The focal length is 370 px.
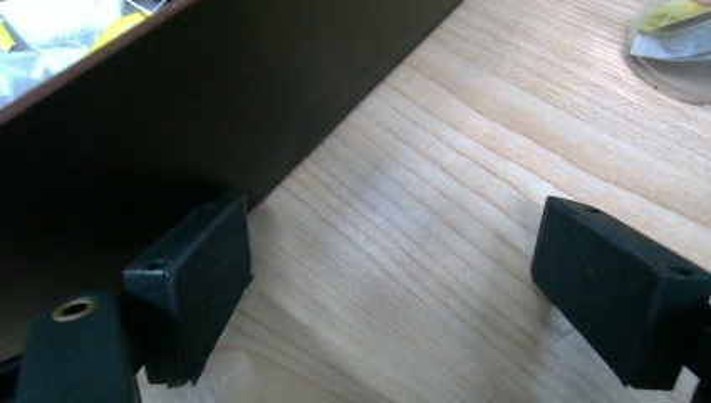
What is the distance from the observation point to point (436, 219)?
0.356ft

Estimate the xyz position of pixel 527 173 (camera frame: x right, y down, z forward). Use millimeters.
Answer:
(55, -9, 115)

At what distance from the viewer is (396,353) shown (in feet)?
0.300

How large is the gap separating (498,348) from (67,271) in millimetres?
96

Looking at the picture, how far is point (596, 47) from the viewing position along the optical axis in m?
0.142

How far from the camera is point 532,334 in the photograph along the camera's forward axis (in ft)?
0.305

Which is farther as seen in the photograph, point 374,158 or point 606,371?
point 374,158

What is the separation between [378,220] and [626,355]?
0.064 metres

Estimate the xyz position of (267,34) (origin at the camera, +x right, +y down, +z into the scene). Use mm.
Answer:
(-18, -34, 74)

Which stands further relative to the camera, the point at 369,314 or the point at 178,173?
the point at 369,314

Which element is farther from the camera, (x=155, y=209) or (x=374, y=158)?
(x=374, y=158)

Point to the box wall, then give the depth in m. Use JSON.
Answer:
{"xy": [170, 126], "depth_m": 0.067}

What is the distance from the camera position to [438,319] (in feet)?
0.312

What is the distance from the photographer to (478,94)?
5.17 inches

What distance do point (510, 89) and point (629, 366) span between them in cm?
9.9

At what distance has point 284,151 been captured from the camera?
0.343 ft

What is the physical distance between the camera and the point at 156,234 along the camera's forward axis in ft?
0.240
